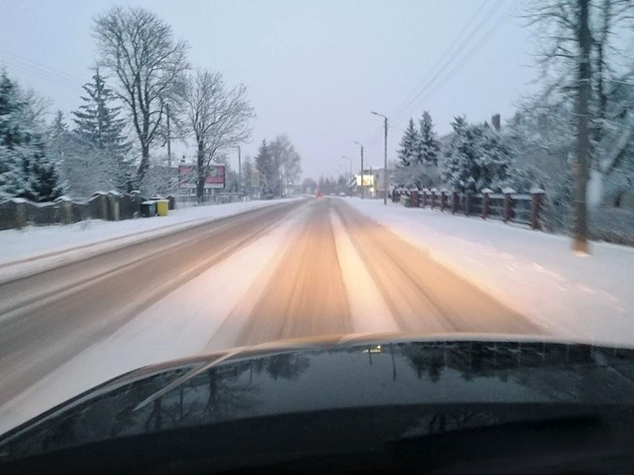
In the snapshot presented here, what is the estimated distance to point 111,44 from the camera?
46.5 meters

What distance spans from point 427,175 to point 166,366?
212ft

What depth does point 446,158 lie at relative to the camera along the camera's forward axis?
47.1 m

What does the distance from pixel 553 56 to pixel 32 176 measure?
2607 cm

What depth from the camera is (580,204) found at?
566 inches

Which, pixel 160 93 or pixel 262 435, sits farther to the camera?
pixel 160 93

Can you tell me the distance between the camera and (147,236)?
2434cm

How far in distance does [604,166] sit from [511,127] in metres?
9.73

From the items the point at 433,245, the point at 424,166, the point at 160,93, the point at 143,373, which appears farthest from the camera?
the point at 424,166

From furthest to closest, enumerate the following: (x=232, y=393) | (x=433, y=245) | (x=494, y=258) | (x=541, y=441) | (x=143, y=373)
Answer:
(x=433, y=245), (x=494, y=258), (x=143, y=373), (x=232, y=393), (x=541, y=441)

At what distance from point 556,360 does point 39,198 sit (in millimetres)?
33110

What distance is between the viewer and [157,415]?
270 cm

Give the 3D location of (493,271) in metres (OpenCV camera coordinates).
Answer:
(3.73, 0.72, 12.53)

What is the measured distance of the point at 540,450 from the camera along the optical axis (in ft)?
7.30

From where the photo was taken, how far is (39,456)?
2360 mm

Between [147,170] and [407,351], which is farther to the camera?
[147,170]

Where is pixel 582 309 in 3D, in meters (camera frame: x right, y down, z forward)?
(3.84, 1.05, 8.55)

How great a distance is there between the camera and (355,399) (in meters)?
2.81

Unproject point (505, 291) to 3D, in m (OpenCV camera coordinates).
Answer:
(3.25, 0.93, 10.20)

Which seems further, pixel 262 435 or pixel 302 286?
pixel 302 286

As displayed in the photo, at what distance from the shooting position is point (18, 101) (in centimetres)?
3333

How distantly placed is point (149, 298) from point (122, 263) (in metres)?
5.70

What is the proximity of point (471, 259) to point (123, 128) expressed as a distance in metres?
44.2
